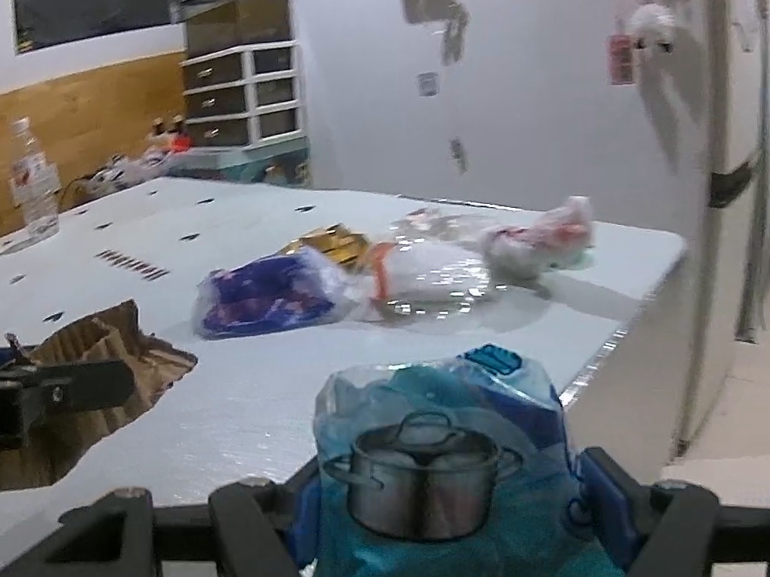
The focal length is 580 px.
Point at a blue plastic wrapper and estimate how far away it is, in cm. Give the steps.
Pixel: (526, 559)
Endpoints: (321, 487), (578, 486)
Apparent span = √((578 - 321)² + (487 - 486)²) = 257 px
Actual span ≈ 5.5 cm
Depth = focal length × actual span / apparent span = 580 × 5.5 / 257 = 12.4 cm
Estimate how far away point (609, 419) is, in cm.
42.2
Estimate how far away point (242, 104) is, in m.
1.420
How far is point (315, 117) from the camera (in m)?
1.568
